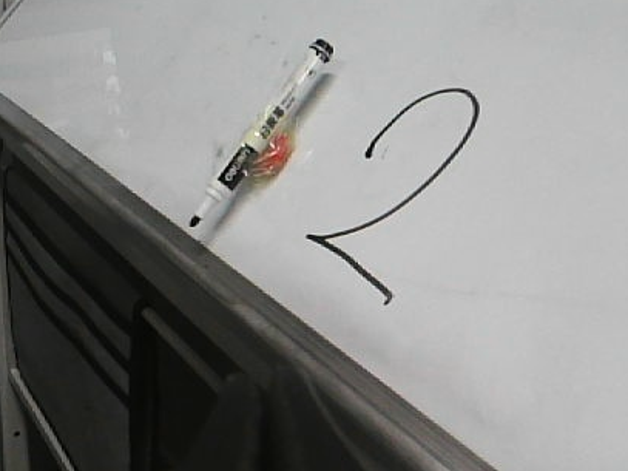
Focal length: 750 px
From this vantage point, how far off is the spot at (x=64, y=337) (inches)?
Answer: 32.4 in.
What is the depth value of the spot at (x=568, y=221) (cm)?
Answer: 32.4 cm.
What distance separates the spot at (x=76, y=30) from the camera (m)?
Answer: 0.741 m.
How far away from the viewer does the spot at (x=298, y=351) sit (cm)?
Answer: 36.2 cm.
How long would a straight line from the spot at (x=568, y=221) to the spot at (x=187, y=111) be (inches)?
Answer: 12.2 in.
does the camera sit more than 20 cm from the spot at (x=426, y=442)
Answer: Yes.
